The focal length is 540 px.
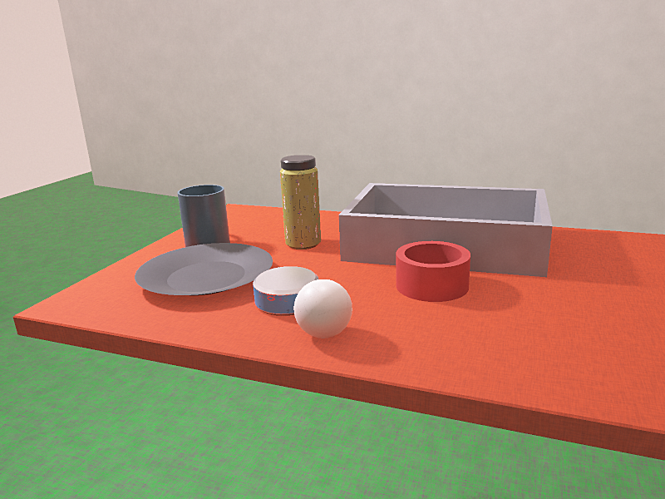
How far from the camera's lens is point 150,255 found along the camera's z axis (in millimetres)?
900

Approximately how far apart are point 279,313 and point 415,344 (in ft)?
0.57

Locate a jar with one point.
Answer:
(300, 201)

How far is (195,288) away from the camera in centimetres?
76.1

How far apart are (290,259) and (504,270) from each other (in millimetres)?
322

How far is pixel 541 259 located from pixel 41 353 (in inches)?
94.41

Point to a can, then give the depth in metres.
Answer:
(280, 289), 0.673 metres

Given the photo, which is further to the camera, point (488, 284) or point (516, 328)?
point (488, 284)

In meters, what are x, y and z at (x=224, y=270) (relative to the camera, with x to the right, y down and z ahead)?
(-0.162, 0.032, 0.816)

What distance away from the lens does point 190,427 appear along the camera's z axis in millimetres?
1944

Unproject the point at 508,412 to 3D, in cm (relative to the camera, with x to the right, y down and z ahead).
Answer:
(16.2, 15.0, 50.3)

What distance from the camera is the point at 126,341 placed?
65.1cm

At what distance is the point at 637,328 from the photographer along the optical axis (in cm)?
61.7

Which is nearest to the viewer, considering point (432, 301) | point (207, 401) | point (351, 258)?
point (432, 301)

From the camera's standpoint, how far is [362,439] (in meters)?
1.85

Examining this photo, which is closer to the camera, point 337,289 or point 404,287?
point 337,289

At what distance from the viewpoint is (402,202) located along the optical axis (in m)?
0.98

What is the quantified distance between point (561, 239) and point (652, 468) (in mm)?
1206

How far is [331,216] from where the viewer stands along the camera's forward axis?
41.92 inches

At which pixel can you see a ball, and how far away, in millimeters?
(322, 308), 589 millimeters
